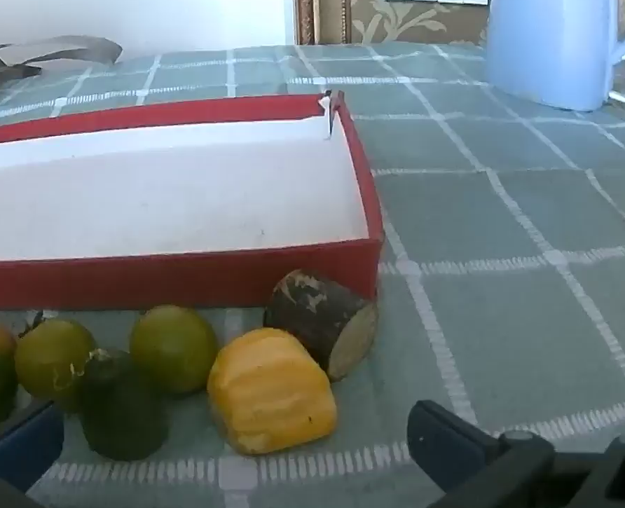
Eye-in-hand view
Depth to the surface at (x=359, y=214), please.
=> 29.4 centimeters
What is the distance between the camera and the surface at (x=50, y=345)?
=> 17.7 centimeters
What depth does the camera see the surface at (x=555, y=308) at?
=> 24.4 centimeters
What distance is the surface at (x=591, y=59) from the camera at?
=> 47.5 centimeters
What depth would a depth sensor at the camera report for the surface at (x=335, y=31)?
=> 72.2 centimeters
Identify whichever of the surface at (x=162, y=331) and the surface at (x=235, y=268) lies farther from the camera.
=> The surface at (x=235, y=268)
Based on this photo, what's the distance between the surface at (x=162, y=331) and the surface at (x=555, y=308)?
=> 18.8 centimeters
